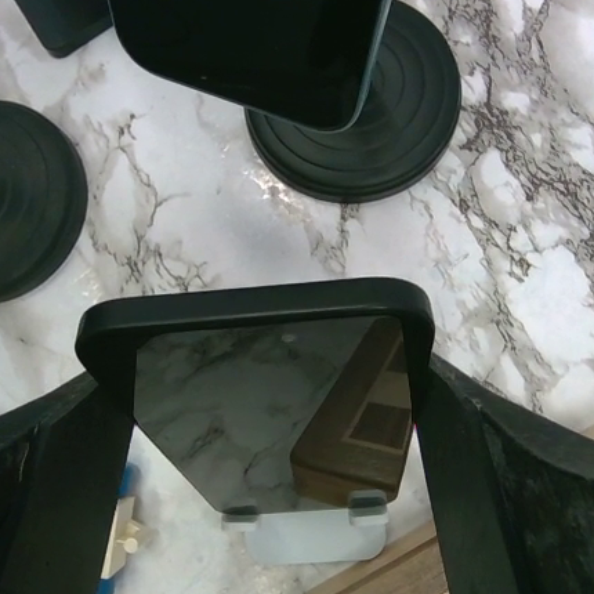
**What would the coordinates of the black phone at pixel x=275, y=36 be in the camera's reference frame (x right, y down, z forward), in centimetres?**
-0.5, -6.1, 12.8

